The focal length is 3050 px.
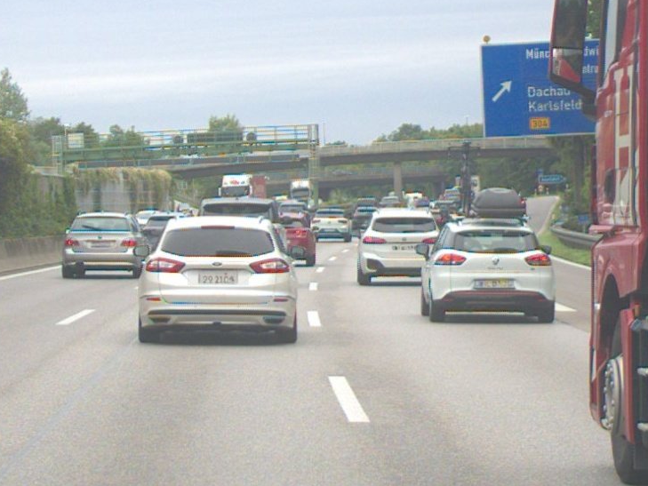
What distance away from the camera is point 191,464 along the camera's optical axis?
1807 centimetres

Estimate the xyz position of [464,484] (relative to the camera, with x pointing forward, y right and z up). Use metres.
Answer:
(16.94, 0.78, -1.33)

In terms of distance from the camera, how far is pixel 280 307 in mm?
33161

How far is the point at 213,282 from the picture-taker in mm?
33148

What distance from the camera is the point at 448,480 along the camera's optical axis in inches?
670

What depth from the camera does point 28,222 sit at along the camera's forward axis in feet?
257

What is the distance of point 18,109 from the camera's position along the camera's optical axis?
7886 cm

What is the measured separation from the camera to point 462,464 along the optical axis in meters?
18.3

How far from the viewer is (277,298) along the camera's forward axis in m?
33.2

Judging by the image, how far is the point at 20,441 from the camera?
19456 mm

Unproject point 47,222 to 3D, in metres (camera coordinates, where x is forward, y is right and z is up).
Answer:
(79.29, -7.20, 0.53)

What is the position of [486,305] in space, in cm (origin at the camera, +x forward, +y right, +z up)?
(4119, 219, -84)
